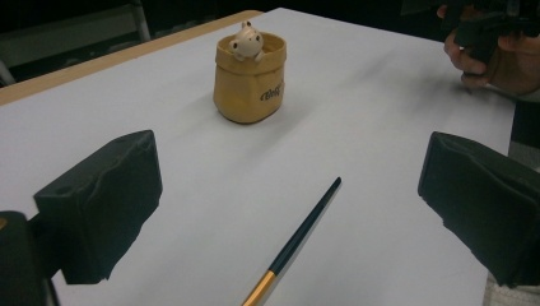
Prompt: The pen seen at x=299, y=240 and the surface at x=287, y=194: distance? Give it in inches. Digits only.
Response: 1.9

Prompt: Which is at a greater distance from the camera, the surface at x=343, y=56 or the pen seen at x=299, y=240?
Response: surface at x=343, y=56

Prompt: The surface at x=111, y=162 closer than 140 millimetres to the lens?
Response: Yes.

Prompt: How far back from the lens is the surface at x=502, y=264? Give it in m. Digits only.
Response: 0.065

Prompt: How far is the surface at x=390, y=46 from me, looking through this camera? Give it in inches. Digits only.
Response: 20.4

